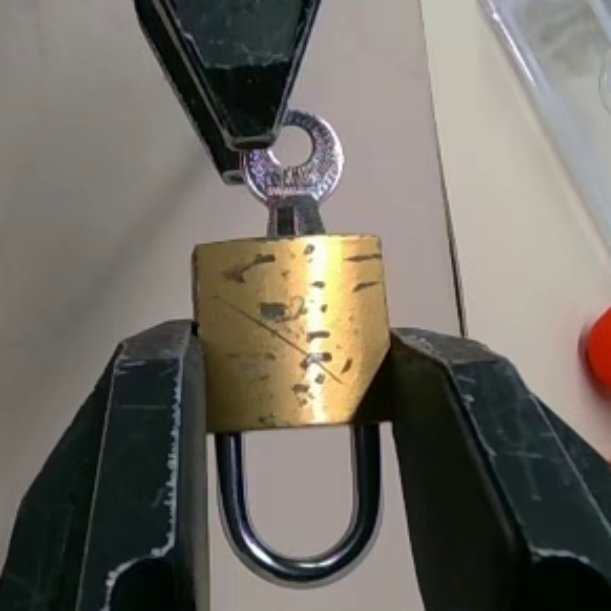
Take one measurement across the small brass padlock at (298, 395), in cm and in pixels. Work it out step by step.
Real size ≈ 5.6 cm
Edge pixels: (277, 160), (315, 582)
Apparent size = √((315 - 277)² + (582 - 160)²) = 424 px
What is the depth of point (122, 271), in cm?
21.7
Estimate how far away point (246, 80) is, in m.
0.11
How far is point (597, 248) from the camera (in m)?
0.39
